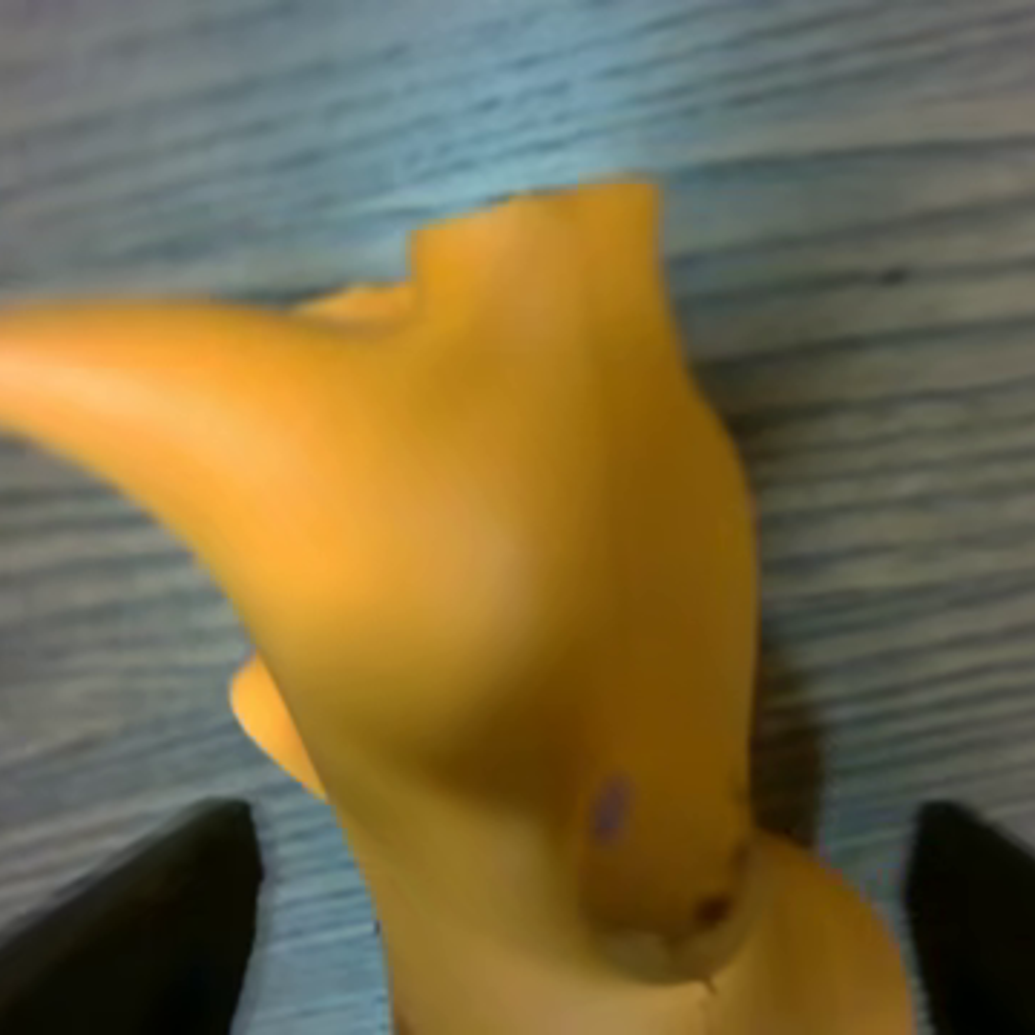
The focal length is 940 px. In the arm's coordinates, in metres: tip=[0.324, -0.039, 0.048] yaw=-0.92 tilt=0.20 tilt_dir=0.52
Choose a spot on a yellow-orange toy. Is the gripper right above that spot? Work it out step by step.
Yellow-orange toy: pixel (426, 455)
Spot straight below the gripper: (567, 856)
Error right in the picture ~ -0.013 m
Error up in the picture ~ 0.041 m
Picture right, in the arm's axes = (cos(yaw), sin(yaw)) = (cos(-0.92), sin(-0.92)) = (0.606, -0.796)
Picture up, in the arm's axes = (-sin(yaw), cos(yaw)) = (0.796, 0.606)
Move = error right * picture right + error up * picture up = -0.013 * (0.606, -0.796) + 0.041 * (0.796, 0.606) = (0.025, 0.035) m
New position = tip + move = (0.324, -0.039) + (0.025, 0.035) = (0.349, -0.004) m
Distance to move = sqrt(0.025**2 + 0.035**2) = 0.043 m
Lined up (within 0.02 m)? 0.043 >= 0.02, so no
